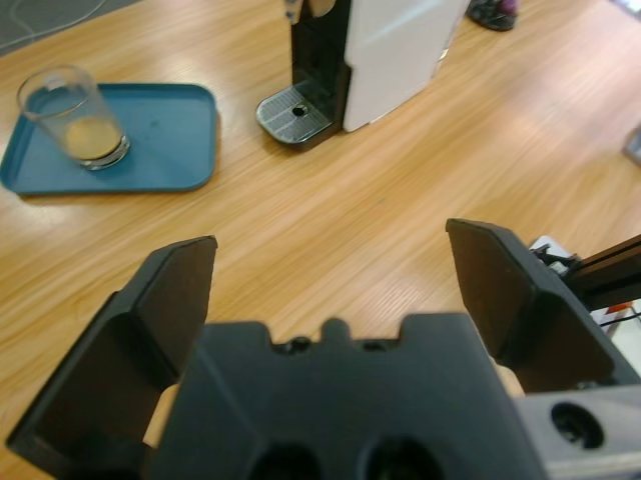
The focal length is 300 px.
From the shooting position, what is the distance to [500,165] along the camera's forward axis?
1.391 ft

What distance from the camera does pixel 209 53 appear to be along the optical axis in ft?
1.460

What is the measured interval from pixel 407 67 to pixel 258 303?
1.149 feet

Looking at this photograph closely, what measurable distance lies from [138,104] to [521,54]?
0.641m

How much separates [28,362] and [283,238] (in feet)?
0.886

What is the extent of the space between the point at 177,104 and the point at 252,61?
13.6cm

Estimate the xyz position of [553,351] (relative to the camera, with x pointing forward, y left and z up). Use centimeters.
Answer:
(7.1, -5.5, -2.2)

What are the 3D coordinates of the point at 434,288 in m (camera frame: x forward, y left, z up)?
(0.343, -0.123, -0.034)

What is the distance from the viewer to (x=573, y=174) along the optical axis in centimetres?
43.3

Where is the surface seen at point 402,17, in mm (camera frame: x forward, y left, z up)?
(304, -77, 249)

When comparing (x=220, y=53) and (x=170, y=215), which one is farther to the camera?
(x=220, y=53)

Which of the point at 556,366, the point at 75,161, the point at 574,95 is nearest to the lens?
the point at 556,366

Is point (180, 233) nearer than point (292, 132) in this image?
Yes

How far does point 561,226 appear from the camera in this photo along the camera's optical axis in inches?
15.54

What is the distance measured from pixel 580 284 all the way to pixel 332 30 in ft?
1.169

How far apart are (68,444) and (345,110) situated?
15.82 inches

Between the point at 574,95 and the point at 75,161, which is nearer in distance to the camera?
the point at 75,161

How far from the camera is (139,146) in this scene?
369 millimetres

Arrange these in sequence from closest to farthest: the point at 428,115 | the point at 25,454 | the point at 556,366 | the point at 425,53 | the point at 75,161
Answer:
the point at 25,454, the point at 556,366, the point at 75,161, the point at 425,53, the point at 428,115

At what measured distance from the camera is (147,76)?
1.360 feet

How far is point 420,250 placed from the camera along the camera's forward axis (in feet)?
1.180

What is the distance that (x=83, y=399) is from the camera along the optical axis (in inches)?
2.36

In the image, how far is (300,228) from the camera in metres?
0.354
